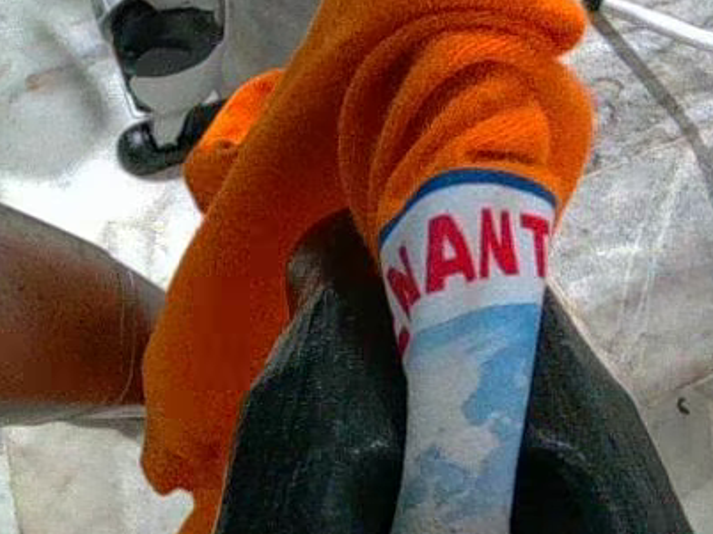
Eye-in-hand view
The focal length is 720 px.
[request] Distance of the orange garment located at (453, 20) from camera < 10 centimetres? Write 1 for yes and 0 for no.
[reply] 1
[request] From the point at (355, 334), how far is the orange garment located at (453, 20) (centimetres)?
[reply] 3.3
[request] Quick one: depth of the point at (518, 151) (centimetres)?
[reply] 6.5
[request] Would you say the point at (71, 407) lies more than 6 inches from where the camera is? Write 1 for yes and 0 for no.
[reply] 1
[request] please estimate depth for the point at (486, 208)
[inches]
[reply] 2.4
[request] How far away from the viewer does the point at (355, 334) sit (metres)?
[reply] 0.064
